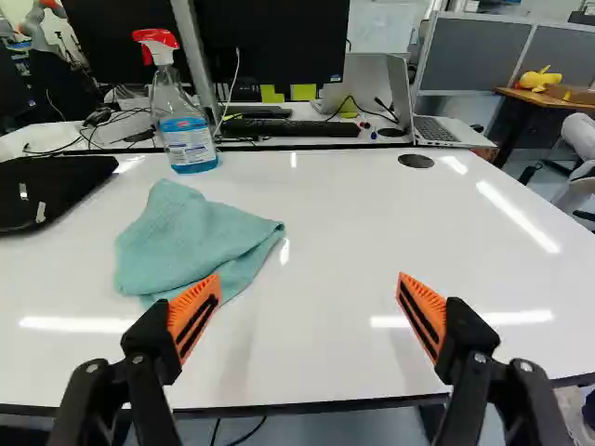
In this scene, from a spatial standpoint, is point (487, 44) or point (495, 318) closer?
point (495, 318)

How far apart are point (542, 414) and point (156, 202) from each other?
0.410 meters

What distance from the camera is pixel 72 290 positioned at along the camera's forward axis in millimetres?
256

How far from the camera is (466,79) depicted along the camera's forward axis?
76.26 inches

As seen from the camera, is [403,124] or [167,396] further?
[403,124]

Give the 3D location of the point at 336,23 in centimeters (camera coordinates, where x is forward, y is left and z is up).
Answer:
(58.8, -8.1, 55.5)

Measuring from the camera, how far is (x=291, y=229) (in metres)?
0.360

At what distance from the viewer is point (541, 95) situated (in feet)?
6.445

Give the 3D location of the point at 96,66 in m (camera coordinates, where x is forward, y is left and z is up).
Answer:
(0.587, 0.575, 0.451)

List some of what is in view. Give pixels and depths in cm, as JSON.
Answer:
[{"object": "keyboard", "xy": [288, 128], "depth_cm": 69.8}, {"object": "green towel", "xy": [191, 242], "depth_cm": 30.0}, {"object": "spray bottle", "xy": [183, 115], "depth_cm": 44.5}, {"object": "white table", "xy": [390, 223], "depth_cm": 37.3}]

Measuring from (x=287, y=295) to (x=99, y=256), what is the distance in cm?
26.5

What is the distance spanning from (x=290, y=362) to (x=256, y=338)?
0.042m

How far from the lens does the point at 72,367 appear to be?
7.57 inches

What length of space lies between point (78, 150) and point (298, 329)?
835mm

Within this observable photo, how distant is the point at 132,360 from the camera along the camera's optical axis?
0.330 feet

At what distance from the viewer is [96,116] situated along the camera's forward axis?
658 mm

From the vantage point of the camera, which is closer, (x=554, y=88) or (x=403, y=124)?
(x=403, y=124)

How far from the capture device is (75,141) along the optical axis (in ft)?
2.258
